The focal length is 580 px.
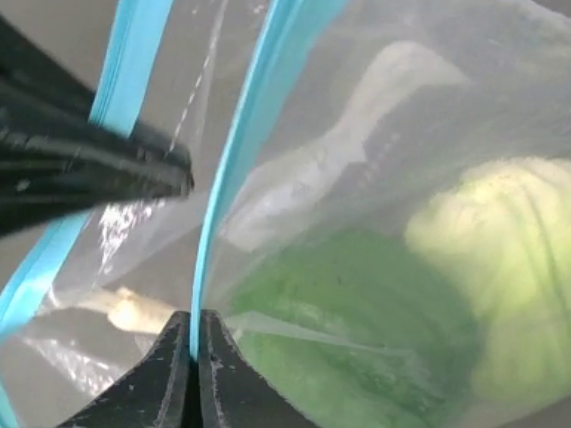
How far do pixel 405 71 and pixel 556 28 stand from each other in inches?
3.24

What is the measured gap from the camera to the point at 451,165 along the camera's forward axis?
34.1 centimetres

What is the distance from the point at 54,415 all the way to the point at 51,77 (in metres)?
0.313

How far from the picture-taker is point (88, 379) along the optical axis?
0.383 meters

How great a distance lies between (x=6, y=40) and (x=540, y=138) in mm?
283

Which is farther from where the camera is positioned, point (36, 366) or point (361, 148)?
point (36, 366)

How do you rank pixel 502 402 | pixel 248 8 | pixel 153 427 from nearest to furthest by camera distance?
pixel 153 427 → pixel 502 402 → pixel 248 8

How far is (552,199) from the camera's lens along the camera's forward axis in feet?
0.773

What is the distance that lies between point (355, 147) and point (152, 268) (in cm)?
15.4

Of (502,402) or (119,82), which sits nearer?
(119,82)

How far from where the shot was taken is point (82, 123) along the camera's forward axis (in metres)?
0.154

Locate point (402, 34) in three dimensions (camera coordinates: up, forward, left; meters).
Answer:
(0.111, 0.379, -0.072)

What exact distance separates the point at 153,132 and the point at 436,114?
0.730ft

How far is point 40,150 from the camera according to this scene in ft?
0.488

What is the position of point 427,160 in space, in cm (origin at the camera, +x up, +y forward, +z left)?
(3.0, 34.5, -8.0)

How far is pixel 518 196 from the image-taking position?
238 millimetres

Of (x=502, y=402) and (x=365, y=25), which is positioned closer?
(x=502, y=402)

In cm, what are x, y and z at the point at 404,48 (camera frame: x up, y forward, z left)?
(10.2, 37.6, -7.2)

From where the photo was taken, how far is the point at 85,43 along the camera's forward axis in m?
0.474

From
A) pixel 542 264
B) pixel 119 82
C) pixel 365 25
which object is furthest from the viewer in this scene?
pixel 365 25

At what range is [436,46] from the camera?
37.0 cm

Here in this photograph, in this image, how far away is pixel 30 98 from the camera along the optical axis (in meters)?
0.142

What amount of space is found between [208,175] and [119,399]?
1.048 ft
